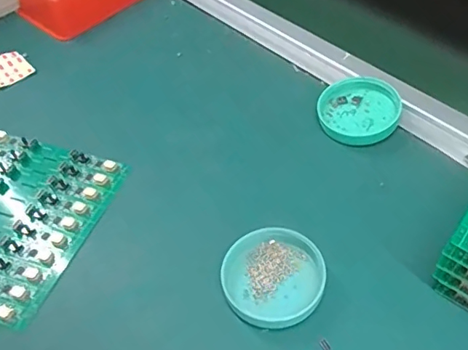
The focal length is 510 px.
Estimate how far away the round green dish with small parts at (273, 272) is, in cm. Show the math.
Opposite edges: (219, 278), (326, 278)
Physical size: about 6.8 cm
Size in the image = 326 - 219 = 107 px
Depth = focal length * physical size / size in the image = 510 * 6.8 / 107 = 32.4 cm
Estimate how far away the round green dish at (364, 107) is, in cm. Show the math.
Opposite edges: (316, 110), (402, 110)
Physical size: about 7.1 cm
Size in the image = 402 - 316 = 86 px
Depth = focal length * physical size / size in the image = 510 * 7.1 / 86 = 42.1 cm
